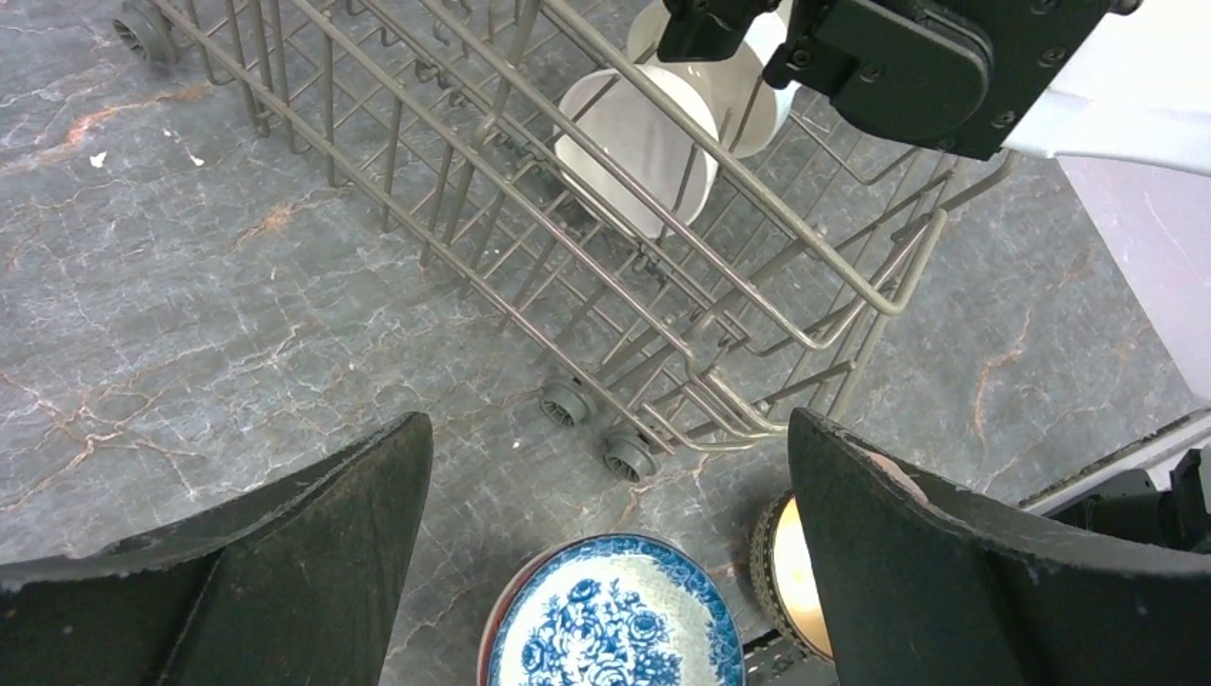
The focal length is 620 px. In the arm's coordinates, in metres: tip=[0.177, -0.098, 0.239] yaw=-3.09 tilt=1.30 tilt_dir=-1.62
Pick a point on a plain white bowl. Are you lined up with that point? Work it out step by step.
Plain white bowl: pixel (624, 122)
Where the gripper would land if lowered straight down: (472, 527)
Gap right in the picture ≈ 0.059 m
Gap up in the picture ≈ 0.226 m
Picture right, in the arm's axes = (cos(yaw), sin(yaw)) = (cos(-3.09), sin(-3.09)) = (-0.999, -0.052)
Picture up, in the arm's axes = (-sin(yaw), cos(yaw)) = (0.052, -0.999)
Move = gap right * picture right + gap up * picture up = 0.059 * (-0.999, -0.052) + 0.226 * (0.052, -0.999) = (-0.047, -0.229) m
Goal = tip + move = (0.177, -0.098) + (-0.047, -0.229) = (0.130, -0.327) m
Distance to move = sqrt((-0.047)^2 + (-0.229)^2) = 0.234 m
Lined up (within 0.02 m)? 0.234 >= 0.02, so no
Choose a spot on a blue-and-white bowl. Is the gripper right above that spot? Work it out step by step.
Blue-and-white bowl: pixel (616, 618)
Where the gripper would land if lowered straight down: (472, 527)
Gap right in the picture ≈ 0.068 m
Gap up in the picture ≈ -0.048 m
Picture right, in the arm's axes = (cos(yaw), sin(yaw)) = (cos(-3.09), sin(-3.09)) = (-0.999, -0.052)
Picture up, in the arm's axes = (-sin(yaw), cos(yaw)) = (0.052, -0.999)
Move = gap right * picture right + gap up * picture up = 0.068 * (-0.999, -0.052) + (-0.048) * (0.052, -0.999) = (-0.070, 0.044) m
Goal = tip + move = (0.177, -0.098) + (-0.070, 0.044) = (0.107, -0.054) m
Distance to move = sqrt((-0.070)^2 + 0.044^2) = 0.083 m
Lined up (within 0.02 m)? 0.083 >= 0.02, so no
